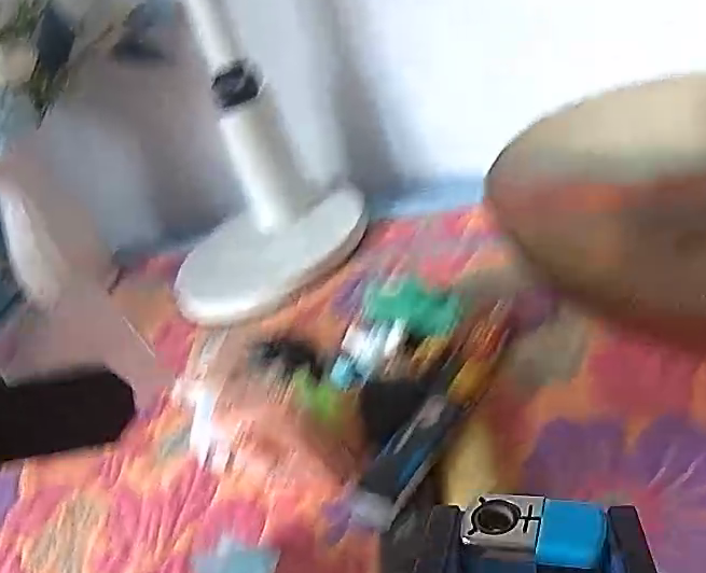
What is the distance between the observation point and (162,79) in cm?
58.8

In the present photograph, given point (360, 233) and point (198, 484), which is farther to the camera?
point (360, 233)

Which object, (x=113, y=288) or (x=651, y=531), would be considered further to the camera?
(x=113, y=288)

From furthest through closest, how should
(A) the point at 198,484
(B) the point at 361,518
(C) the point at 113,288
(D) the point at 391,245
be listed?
(C) the point at 113,288 > (D) the point at 391,245 > (A) the point at 198,484 > (B) the point at 361,518

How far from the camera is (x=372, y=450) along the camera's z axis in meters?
0.300

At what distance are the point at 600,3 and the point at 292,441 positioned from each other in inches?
14.59

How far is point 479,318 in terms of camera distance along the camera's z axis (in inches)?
13.50

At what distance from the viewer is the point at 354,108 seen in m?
0.549

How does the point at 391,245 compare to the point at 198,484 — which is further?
the point at 391,245

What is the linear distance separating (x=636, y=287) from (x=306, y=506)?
0.201 meters

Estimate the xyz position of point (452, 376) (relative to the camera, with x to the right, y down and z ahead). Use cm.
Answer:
(4.5, 4.1, 29.6)

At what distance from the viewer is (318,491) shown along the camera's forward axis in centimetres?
29.5

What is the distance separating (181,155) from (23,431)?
1.743 feet

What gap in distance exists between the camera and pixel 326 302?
432mm

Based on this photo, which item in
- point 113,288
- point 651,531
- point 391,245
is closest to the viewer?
point 651,531

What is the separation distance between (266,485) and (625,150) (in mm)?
296

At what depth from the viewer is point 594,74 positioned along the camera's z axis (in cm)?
46.0

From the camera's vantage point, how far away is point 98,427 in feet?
0.480

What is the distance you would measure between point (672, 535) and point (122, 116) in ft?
1.990

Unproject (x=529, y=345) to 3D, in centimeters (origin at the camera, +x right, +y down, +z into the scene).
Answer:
(8.9, 2.9, 32.5)

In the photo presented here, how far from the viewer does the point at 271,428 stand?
0.267 metres

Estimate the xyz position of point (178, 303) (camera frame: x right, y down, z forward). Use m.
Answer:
(-0.138, 0.011, 0.511)

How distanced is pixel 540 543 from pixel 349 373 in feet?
0.766
